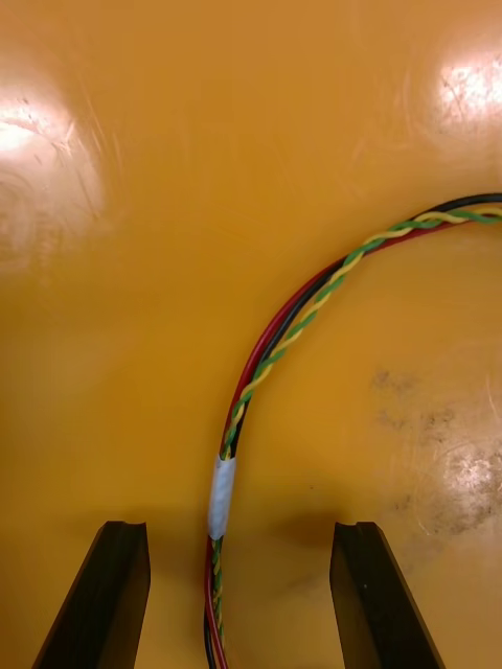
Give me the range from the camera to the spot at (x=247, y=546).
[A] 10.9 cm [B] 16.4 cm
A
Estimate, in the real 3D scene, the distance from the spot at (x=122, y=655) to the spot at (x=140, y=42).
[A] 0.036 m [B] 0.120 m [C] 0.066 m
B
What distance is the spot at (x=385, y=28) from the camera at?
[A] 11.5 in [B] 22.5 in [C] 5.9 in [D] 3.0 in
D
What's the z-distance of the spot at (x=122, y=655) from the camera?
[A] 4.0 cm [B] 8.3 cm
B
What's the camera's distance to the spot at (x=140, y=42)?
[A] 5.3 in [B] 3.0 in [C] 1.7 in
B
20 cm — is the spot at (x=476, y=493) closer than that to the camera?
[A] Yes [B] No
A
